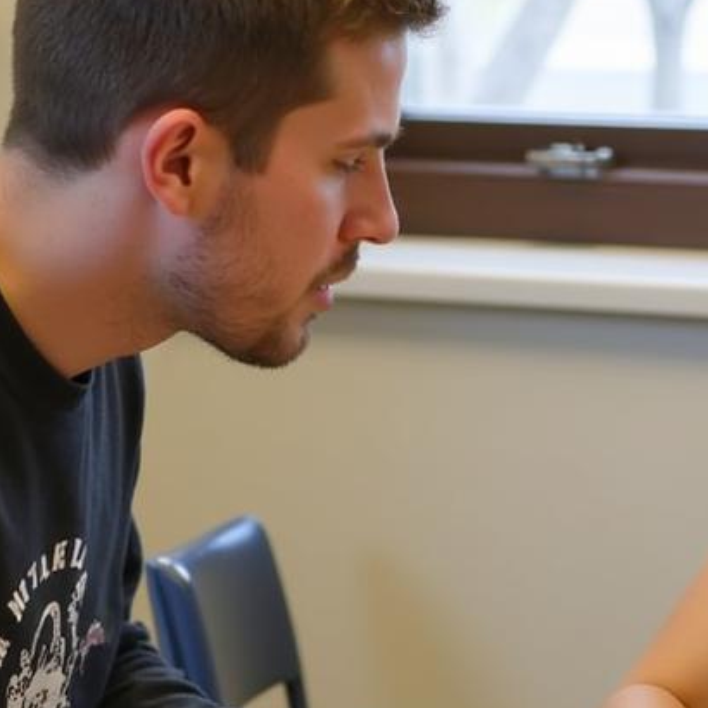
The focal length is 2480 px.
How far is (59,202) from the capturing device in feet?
5.81

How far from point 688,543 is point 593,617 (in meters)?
0.16

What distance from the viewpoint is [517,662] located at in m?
3.18

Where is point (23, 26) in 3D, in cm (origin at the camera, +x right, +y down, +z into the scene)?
(-24, -24, 184)

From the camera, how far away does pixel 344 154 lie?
178cm

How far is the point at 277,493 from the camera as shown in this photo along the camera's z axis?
3293 mm

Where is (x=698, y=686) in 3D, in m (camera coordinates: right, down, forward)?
(0.28, 0.27, 1.99)

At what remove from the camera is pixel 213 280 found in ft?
5.85

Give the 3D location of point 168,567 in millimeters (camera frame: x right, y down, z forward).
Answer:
(-188, 216, 2509)

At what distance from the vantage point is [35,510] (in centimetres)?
178

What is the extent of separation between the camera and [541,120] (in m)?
3.42

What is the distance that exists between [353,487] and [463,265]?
328mm

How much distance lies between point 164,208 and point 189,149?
4 centimetres

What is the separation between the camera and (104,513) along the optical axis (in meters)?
1.92

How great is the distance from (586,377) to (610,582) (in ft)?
0.86

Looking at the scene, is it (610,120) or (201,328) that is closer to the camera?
(201,328)

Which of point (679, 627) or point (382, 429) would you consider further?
point (382, 429)

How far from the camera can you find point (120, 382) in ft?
6.48

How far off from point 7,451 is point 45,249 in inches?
5.7

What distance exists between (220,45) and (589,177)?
5.48ft

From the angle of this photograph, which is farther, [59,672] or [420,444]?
[420,444]
